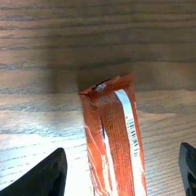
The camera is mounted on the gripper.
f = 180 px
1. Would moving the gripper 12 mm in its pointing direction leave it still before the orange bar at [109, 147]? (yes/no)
Yes.
